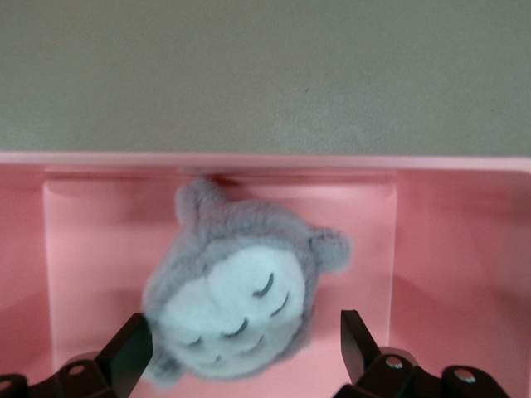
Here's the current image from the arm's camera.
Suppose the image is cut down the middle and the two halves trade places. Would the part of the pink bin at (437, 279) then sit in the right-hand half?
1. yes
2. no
2
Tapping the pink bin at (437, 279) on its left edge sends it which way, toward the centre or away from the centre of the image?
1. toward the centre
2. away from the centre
2
